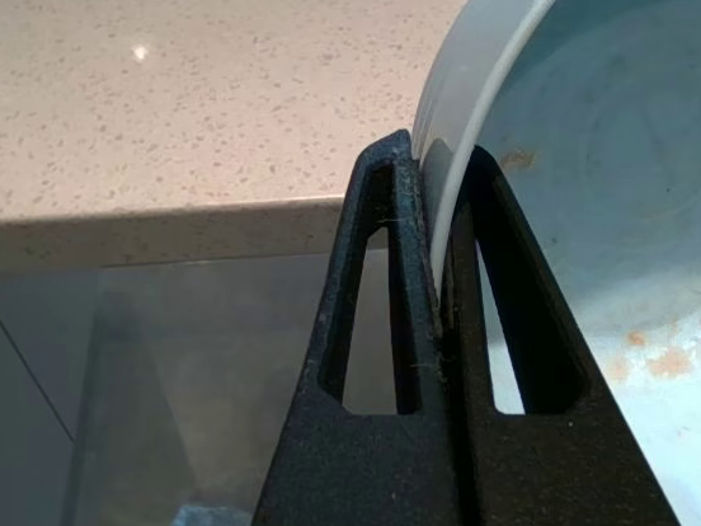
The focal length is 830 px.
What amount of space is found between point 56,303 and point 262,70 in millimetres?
703

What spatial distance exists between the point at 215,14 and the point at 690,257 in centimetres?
32.1

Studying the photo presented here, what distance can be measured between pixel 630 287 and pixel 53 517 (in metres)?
0.94

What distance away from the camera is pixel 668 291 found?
9.07 inches

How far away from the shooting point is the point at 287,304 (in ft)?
4.41

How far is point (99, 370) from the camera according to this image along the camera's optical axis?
1275mm

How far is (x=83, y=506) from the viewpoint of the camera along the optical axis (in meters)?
1.15

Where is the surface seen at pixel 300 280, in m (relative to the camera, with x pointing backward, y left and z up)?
(-1.370, 0.086, -0.027)

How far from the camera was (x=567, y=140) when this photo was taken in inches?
8.29

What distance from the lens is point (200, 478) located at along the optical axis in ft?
3.85

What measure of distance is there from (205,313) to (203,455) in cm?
23.8

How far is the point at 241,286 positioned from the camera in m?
1.36

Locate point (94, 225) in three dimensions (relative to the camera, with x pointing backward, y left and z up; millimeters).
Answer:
(-377, 117, 17)

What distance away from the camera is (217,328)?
1.32 meters

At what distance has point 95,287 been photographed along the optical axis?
1.21 metres

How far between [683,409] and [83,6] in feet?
1.28

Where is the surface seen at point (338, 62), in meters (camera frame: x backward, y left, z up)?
(-0.436, 0.008, 0.106)
